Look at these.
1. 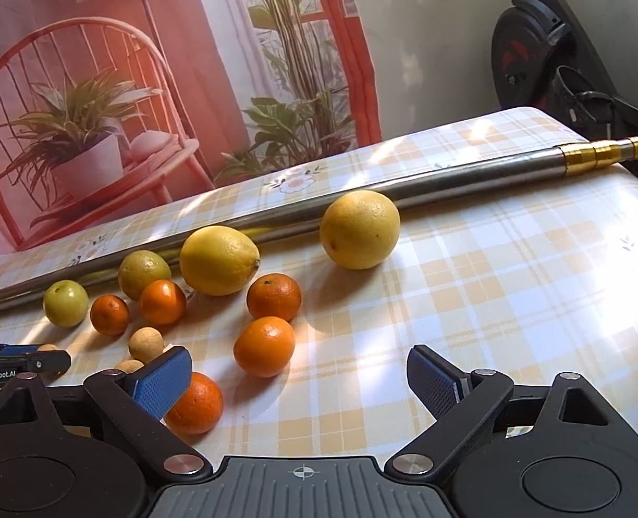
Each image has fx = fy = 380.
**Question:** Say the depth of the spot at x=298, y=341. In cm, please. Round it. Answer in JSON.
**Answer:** {"answer_cm": 25}

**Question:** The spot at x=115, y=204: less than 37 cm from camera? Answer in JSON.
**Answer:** {"answer": false}

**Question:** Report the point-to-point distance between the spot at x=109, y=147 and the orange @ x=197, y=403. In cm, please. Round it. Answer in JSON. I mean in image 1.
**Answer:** {"answer_cm": 60}

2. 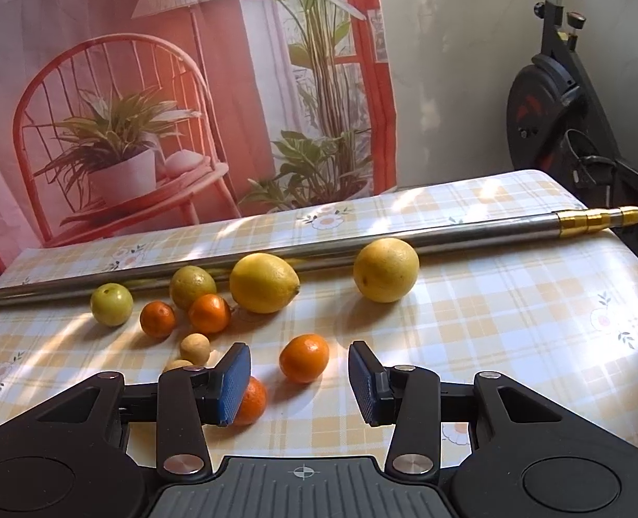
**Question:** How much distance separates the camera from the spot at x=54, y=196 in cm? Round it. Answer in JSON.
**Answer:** {"answer_cm": 62}

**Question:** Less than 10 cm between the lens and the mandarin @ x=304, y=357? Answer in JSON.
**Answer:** {"answer": false}

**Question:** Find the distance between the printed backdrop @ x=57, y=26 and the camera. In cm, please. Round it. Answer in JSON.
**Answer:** {"answer_cm": 48}

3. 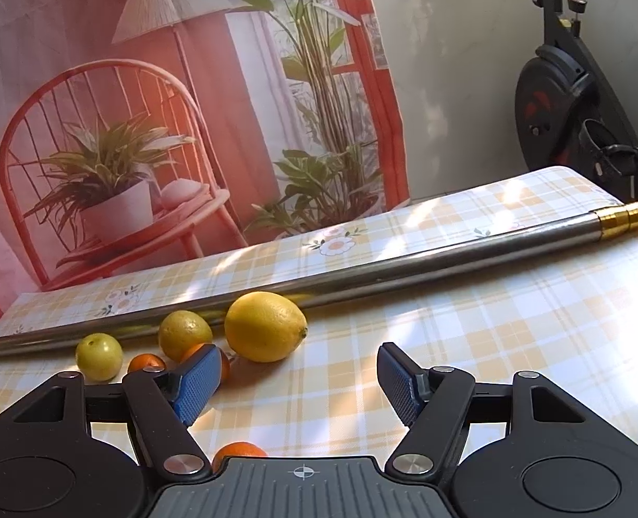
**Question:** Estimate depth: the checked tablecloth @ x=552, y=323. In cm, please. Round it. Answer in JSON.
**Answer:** {"answer_cm": 25}

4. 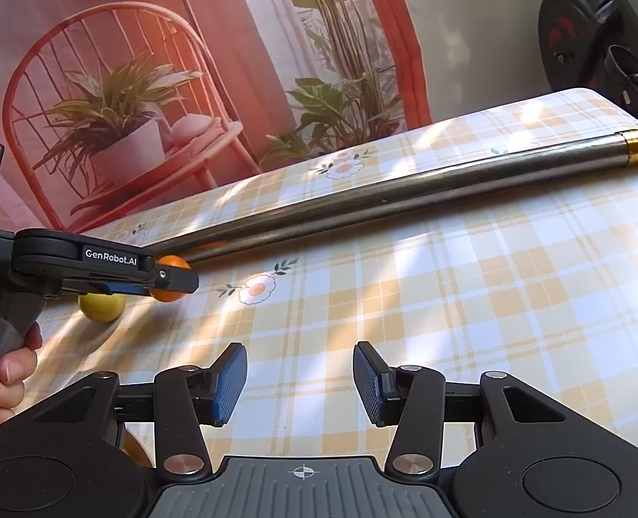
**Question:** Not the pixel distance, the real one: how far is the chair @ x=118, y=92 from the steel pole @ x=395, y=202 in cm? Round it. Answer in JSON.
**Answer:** {"answer_cm": 55}

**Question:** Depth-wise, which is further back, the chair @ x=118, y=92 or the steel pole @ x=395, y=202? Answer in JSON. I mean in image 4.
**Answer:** {"answer": "chair"}

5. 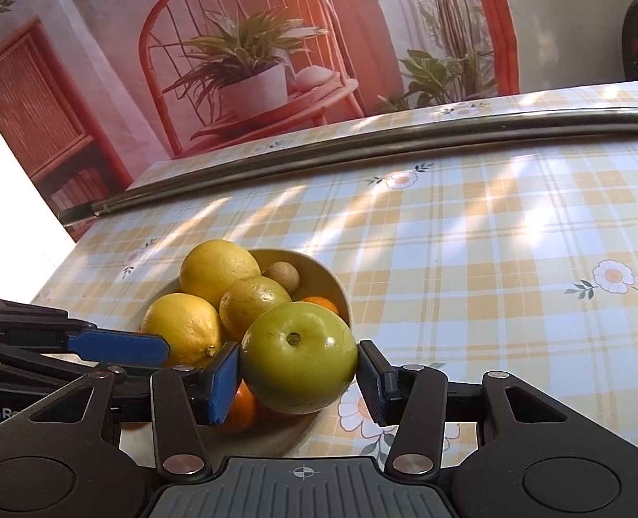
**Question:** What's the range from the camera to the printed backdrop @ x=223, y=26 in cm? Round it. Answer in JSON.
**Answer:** {"answer_cm": 64}

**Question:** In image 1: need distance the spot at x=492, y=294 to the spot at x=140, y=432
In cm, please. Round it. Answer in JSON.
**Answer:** {"answer_cm": 23}

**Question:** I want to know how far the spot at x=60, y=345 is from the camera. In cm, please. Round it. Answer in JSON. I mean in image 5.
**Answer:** {"answer_cm": 17}

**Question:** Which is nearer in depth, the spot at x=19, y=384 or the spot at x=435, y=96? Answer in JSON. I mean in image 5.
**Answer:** {"answer": "spot at x=19, y=384"}

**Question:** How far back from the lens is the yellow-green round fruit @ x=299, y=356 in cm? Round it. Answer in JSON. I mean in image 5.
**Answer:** {"answer_cm": 13}

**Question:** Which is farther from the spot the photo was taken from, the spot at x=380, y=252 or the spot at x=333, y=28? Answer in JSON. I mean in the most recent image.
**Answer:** {"answer": "spot at x=333, y=28"}

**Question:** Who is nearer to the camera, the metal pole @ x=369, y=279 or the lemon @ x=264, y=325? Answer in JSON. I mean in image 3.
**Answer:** {"answer": "lemon"}

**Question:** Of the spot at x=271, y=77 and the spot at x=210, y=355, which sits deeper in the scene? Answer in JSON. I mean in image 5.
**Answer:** {"answer": "spot at x=271, y=77"}

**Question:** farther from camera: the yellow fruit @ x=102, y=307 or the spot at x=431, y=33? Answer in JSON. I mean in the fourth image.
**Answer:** {"answer": "spot at x=431, y=33"}

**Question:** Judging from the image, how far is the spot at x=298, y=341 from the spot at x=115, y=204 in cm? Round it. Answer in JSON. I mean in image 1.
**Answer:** {"answer_cm": 59}

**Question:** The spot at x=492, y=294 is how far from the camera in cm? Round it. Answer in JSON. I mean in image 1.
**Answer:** {"answer_cm": 24}

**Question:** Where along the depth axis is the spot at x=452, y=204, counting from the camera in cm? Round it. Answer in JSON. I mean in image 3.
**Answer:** {"answer_cm": 44}

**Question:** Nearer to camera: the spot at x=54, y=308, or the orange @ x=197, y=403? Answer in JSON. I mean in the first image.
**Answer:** {"answer": "orange @ x=197, y=403"}

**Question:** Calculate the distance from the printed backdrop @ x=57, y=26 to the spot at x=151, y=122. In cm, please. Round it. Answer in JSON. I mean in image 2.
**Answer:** {"answer_cm": 28}

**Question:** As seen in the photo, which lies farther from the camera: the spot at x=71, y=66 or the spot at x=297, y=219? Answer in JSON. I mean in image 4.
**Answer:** {"answer": "spot at x=71, y=66"}

